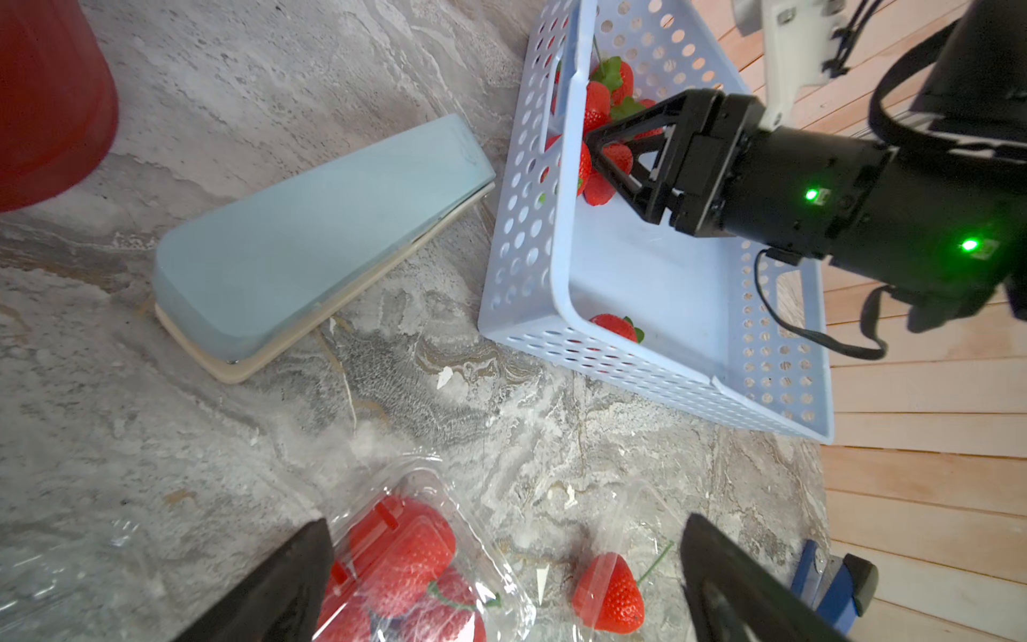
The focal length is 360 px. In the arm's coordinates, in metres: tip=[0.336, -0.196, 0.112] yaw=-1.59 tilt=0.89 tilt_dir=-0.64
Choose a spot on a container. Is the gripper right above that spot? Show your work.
Container: pixel (579, 261)
Going straight down, the gripper lands at: (386, 478)
Error right in the image ≈ 0.133 m
Error up in the image ≈ 0.133 m
Image right, in the arm's axes = (cos(yaw), sin(yaw)) = (cos(-1.59), sin(-1.59)) = (-0.019, -1.000)
Image up, in the arm's axes = (-sin(yaw), cos(yaw)) = (1.000, -0.019)
Move = error right · image right + error up · image up = 0.133 · (-0.019, -1.000) + 0.133 · (1.000, -0.019) = (0.130, -0.136) m
Target = tip + move = (0.336, -0.196) + (0.130, -0.136) = (0.466, -0.332) m
Length of the move = √(0.130² + (-0.136)²) = 0.188 m
Lined up (within 0.02 m)? 0.188 ≥ 0.02, so no
